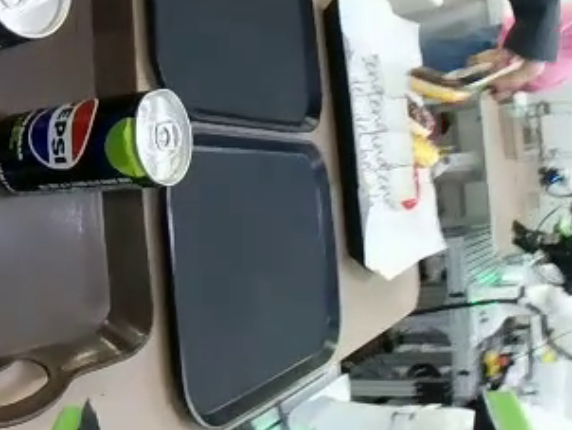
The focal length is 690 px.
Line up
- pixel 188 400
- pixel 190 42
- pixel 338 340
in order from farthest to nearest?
1. pixel 338 340
2. pixel 190 42
3. pixel 188 400

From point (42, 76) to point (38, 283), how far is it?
137 mm

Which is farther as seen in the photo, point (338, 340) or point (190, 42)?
point (338, 340)

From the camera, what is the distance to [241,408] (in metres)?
0.62

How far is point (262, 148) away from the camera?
2.346 feet

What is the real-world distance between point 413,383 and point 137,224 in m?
2.76

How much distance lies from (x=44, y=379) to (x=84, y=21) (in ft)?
0.83

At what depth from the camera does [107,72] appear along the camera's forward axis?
0.48 m

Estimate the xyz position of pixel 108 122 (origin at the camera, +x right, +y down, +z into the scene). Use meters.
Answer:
(-0.089, -0.047, 0.336)

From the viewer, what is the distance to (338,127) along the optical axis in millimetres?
914

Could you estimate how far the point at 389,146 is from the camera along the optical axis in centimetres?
95.7

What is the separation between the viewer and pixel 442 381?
2960 millimetres

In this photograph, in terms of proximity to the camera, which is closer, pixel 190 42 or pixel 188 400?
pixel 188 400

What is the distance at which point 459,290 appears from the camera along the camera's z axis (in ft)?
9.08

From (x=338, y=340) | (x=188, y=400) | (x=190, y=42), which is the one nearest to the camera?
(x=188, y=400)

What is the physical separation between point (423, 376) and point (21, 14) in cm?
295.5

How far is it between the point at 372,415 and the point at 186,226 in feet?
2.23

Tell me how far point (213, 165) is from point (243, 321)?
150 mm

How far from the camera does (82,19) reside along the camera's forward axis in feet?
1.53

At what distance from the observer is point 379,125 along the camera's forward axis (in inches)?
36.44

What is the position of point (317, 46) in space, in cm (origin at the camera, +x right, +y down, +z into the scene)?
(4.1, -21.4, 85.6)

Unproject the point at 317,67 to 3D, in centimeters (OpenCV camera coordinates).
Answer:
(3.9, -18.1, 83.1)
